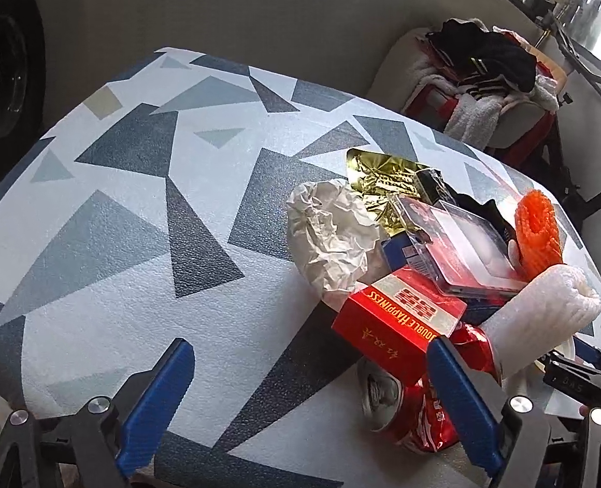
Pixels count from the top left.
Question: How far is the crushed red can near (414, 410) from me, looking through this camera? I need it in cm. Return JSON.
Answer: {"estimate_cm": 15.2}

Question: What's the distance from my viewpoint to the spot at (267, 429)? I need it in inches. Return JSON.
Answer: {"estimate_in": 6.8}

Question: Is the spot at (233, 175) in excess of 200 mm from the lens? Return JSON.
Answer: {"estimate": true}

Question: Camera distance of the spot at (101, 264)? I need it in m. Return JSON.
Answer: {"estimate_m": 0.210}

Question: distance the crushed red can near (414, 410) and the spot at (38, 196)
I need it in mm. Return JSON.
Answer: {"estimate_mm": 353}

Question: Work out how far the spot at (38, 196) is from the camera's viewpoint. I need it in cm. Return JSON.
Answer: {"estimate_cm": 22.6}

